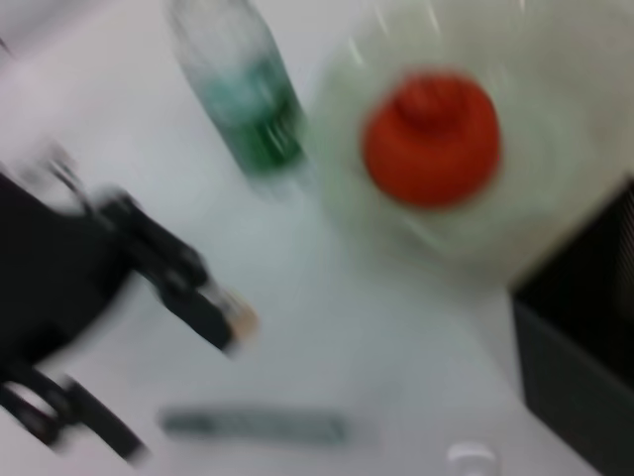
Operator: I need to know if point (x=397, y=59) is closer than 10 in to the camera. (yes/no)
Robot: no
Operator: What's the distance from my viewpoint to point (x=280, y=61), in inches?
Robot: 14.7 in
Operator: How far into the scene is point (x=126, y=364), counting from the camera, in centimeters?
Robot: 41.5 cm
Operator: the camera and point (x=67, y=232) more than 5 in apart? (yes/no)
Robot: yes
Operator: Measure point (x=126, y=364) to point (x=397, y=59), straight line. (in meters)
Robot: 0.287 m
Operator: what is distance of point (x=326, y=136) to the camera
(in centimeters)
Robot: 40.7 cm
